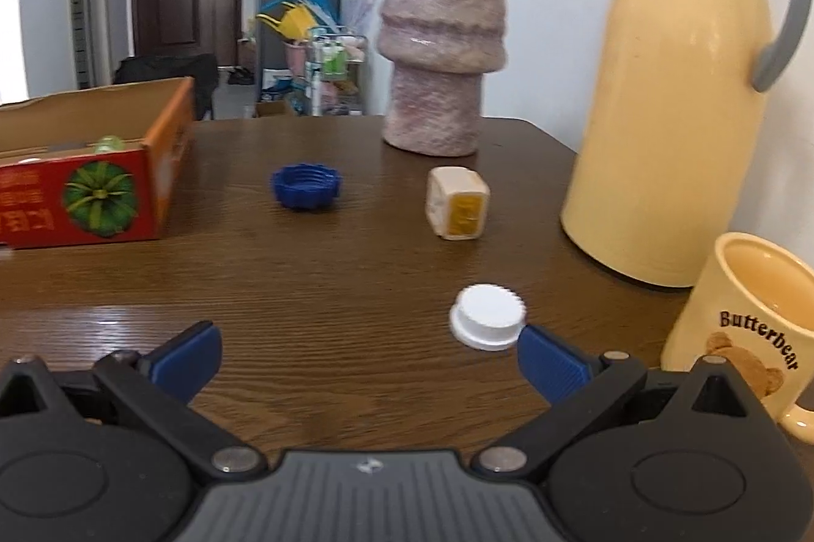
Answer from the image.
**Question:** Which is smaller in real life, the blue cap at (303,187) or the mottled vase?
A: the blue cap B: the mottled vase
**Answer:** A

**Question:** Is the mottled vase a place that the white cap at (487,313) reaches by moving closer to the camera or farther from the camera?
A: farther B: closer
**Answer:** A

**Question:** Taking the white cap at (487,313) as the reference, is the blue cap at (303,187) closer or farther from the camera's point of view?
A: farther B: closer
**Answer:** A

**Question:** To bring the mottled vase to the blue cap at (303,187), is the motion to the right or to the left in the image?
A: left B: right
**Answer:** A

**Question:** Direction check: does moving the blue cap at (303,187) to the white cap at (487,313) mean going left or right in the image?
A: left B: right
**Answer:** B

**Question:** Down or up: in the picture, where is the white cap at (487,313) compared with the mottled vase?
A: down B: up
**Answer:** A

